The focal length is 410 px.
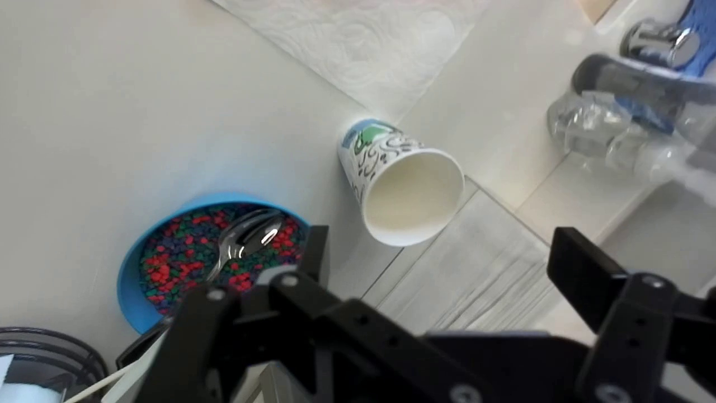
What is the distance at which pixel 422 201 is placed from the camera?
34.9cm

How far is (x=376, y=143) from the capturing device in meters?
0.332

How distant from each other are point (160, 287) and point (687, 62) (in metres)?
0.586

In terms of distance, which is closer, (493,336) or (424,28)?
(493,336)

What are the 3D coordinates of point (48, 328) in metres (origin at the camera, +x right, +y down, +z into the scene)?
(-0.301, 0.121, 0.395)

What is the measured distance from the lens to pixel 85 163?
333mm

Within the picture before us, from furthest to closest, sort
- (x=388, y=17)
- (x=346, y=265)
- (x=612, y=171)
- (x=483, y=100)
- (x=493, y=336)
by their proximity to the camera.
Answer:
(x=612, y=171)
(x=346, y=265)
(x=483, y=100)
(x=388, y=17)
(x=493, y=336)

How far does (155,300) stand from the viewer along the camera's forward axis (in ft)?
1.200

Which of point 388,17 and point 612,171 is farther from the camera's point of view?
point 612,171

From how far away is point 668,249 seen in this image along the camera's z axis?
27.28 inches

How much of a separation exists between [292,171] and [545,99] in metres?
0.296

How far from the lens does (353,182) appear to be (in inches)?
13.43

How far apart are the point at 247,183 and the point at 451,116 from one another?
0.219m

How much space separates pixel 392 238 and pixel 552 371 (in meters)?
0.241

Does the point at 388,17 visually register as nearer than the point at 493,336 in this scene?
No

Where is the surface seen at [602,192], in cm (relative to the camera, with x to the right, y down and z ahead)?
(34.6, -1.5, 59.1)

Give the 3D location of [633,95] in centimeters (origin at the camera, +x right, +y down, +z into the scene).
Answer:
(29.2, -11.4, 44.1)

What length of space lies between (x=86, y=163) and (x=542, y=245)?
15.81 inches

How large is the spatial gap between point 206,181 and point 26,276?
0.177 meters

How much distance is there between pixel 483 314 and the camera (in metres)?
0.404

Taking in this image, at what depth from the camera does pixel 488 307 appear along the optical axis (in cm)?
40.3

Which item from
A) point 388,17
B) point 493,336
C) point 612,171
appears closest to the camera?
point 493,336

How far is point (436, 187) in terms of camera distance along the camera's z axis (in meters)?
0.341
